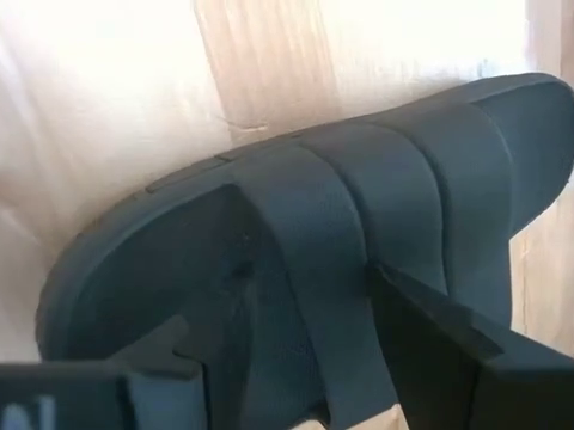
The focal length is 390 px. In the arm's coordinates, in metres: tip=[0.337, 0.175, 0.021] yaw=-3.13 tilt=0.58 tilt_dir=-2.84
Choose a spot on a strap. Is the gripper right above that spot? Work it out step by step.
Strap: at (317, 227)
Where the gripper would land: (323, 280)
Offset right in the image: about -0.004 m
Offset up in the image: about 0.016 m
Image right, in the arm's axes = (cos(yaw), sin(yaw)) = (cos(-3.13), sin(-3.13)) = (-1.000, -0.012)
Image up, in the arm's axes = (-sin(yaw), cos(yaw)) = (0.012, -1.000)
Move = offset right * image right + offset up * image up = -0.004 * (-1.000, -0.012) + 0.016 * (0.012, -1.000) = (0.004, -0.016) m
Goal = tip + move = (0.337, 0.175) + (0.004, -0.016) = (0.341, 0.159) m
Length of the move = sqrt(0.004^2 + (-0.016)^2) = 0.016 m
Lined up (within 0.02 m)? 0.016 < 0.02, so yes
